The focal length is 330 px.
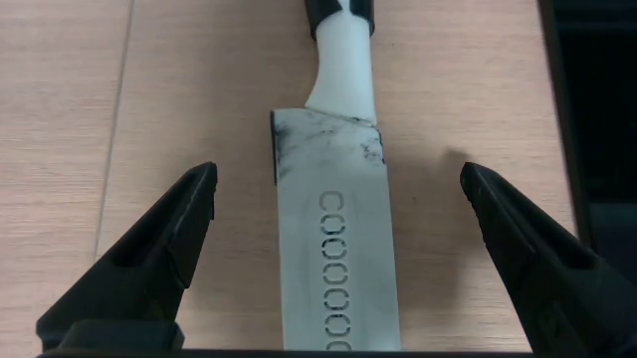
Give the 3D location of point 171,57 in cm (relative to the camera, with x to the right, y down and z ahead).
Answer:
(-7.5, -6.4, 16.8)

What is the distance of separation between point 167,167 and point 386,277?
10.8 cm

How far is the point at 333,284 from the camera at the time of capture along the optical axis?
12.1 cm

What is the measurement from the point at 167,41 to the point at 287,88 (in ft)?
0.230

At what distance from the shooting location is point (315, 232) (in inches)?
4.87

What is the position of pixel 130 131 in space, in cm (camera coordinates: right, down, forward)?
(-8.9, -2.3, 15.7)

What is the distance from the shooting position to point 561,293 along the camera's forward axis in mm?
73

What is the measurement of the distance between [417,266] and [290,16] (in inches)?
5.55

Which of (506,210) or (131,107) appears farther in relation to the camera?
(131,107)

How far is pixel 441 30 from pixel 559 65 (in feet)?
0.197

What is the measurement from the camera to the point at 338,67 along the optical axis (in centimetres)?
14.2

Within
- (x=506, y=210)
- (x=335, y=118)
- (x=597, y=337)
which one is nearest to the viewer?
(x=597, y=337)

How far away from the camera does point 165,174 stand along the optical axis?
0.150 meters

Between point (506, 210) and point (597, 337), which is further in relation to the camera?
point (506, 210)

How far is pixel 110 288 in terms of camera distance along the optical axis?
0.069 metres

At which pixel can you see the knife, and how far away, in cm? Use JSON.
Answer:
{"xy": [336, 249], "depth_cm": 12.3}

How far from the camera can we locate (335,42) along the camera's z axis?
0.144 meters

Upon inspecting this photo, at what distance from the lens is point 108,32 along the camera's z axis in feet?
0.568
